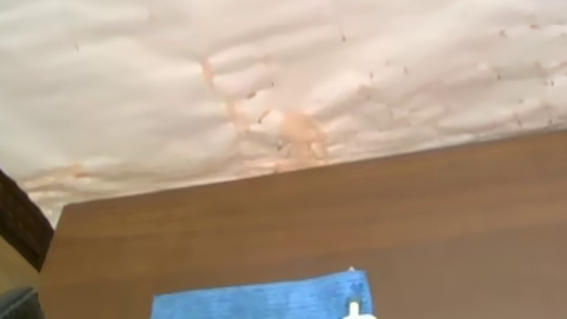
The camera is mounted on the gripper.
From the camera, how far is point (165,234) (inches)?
Roughly 32.2 inches from the viewpoint.
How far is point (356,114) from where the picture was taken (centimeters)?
About 75.2 centimeters from the camera.
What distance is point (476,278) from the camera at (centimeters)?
Depth: 65.8 centimeters.
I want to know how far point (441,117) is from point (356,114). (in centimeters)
Roughly 12.0 centimeters in a straight line.
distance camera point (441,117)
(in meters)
About 0.753 meters from the camera.
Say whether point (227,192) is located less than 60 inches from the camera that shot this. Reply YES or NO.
YES
